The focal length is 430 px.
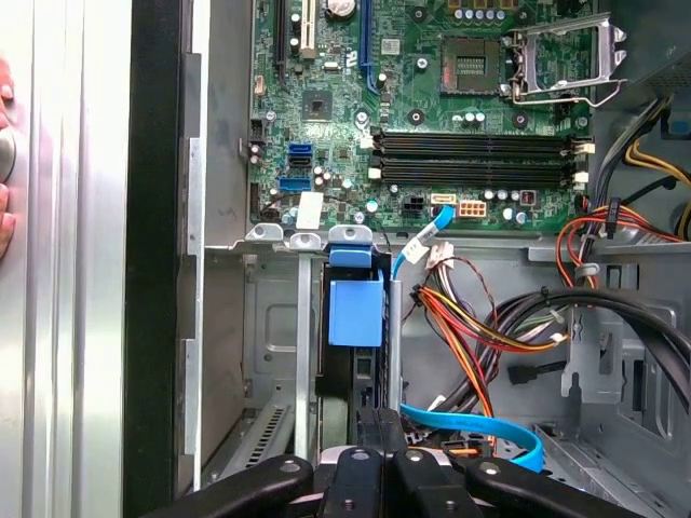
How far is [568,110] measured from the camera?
30.1 centimetres

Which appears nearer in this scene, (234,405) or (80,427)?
(234,405)

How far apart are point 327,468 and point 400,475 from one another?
0.019 meters

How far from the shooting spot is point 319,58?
1.032 feet

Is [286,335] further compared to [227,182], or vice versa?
[286,335]

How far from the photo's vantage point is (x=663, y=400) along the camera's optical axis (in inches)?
11.35

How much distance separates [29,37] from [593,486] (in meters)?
0.501

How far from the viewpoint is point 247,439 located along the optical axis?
25.6 centimetres

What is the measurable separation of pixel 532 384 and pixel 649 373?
80mm

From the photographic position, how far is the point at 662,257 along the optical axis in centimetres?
23.2

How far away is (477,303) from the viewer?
322 millimetres

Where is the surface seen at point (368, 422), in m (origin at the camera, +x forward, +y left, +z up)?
(0.148, -0.008, -0.055)

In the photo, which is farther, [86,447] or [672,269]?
[86,447]

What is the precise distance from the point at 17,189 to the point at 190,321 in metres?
0.274

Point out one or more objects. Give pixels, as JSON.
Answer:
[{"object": "blue data cable", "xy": [474, 426]}]

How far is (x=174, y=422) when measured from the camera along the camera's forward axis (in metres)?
0.159

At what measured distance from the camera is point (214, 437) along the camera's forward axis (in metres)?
0.242

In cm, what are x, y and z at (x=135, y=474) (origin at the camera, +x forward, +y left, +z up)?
(15.9, 7.9, -7.9)
